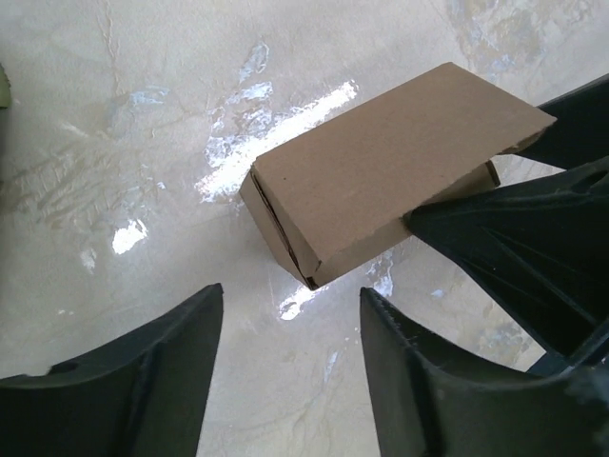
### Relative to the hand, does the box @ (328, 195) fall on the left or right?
I'd say right.

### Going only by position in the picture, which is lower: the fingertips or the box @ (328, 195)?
In the picture, the fingertips appear lower than the box @ (328, 195).

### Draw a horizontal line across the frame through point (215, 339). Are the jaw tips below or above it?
The jaw tips appear above point (215, 339) in the frame.

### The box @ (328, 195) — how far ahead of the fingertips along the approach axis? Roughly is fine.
I'd say 2 centimeters.

